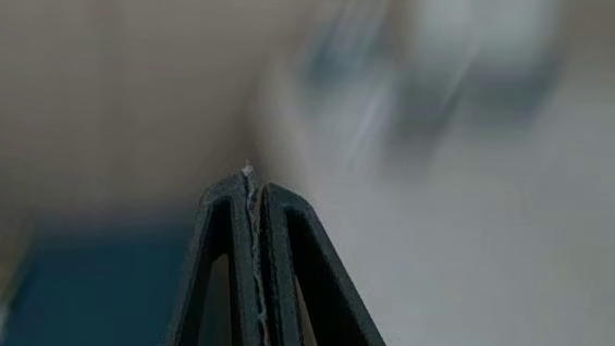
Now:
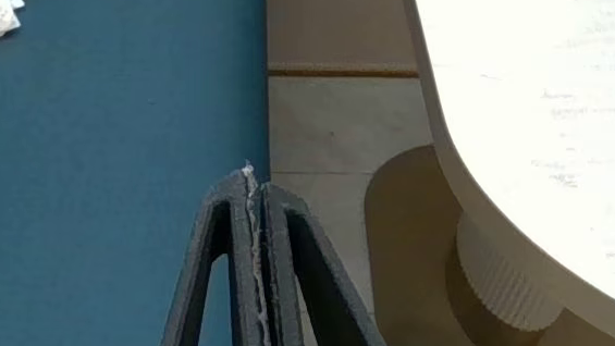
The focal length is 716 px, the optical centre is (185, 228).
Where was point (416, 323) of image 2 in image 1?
out of view
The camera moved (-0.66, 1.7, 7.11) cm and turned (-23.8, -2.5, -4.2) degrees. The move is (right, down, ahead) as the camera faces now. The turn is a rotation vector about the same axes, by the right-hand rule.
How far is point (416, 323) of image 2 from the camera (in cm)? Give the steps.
In image 1: out of view, so can't triangulate
Depth by eye ≈ 122.7 cm
